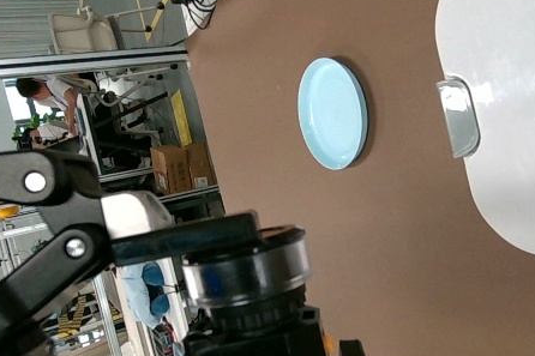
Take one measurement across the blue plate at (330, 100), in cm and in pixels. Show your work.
Real span ≈ 18.1 cm
Edges: (324, 57), (340, 168)
Span in pixels = √((340 - 324)² + (168 - 57)²) = 112 px
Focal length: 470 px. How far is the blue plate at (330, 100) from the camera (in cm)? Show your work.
Depth = focal length × real span / span in pixels = 470 × 18.1 / 112 = 76.0 cm
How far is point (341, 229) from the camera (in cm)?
84.5
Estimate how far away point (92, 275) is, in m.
0.11
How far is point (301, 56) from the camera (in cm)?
83.5
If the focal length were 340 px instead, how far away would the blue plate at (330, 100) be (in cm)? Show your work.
Depth = focal length × real span / span in pixels = 340 × 18.1 / 112 = 54.9 cm
